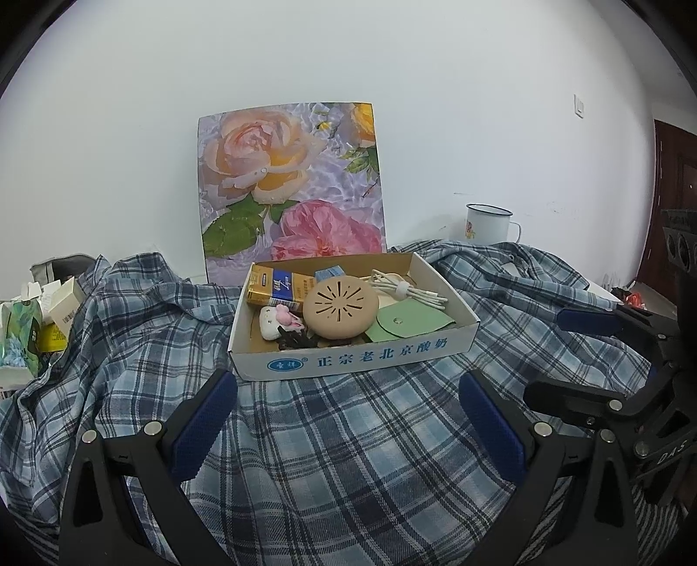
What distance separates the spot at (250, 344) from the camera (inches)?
10.6 in

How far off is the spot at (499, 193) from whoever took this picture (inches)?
24.2 in

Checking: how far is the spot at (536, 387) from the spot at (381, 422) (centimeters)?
13.0 cm

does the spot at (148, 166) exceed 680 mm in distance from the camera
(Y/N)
N

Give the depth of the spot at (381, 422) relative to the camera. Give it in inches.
7.7 in

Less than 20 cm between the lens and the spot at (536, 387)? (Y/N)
Y

